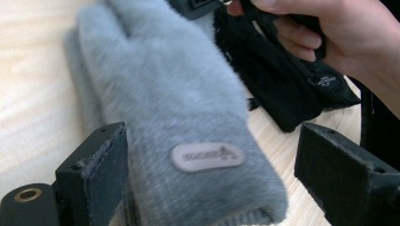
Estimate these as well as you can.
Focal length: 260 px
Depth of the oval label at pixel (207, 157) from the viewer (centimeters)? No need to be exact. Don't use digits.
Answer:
Thirteen centimetres.
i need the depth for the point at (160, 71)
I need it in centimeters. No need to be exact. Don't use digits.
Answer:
Sixteen centimetres.
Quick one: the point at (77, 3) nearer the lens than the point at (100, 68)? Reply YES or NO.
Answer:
NO.
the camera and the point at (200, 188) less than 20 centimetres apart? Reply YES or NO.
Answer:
YES.
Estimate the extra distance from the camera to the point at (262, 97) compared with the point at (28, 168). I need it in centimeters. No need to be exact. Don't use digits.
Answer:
Thirteen centimetres.
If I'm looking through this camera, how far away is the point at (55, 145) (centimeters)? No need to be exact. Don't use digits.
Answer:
Fifteen centimetres.
